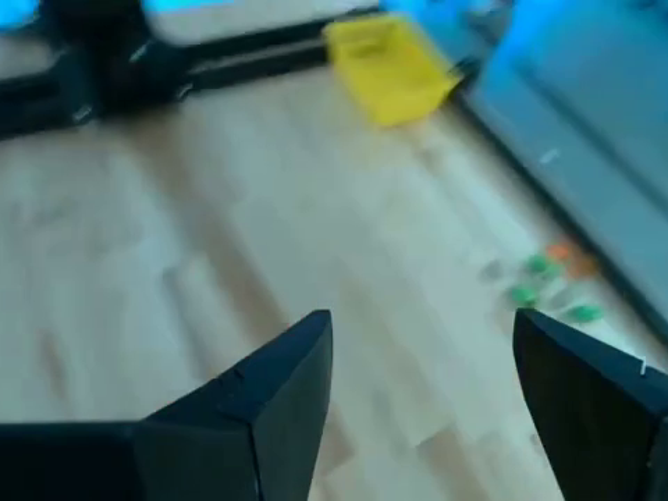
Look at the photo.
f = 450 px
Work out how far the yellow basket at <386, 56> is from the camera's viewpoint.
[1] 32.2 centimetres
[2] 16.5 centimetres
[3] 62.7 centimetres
3
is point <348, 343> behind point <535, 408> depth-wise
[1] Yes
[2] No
1
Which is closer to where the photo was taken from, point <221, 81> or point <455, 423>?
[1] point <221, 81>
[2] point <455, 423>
2
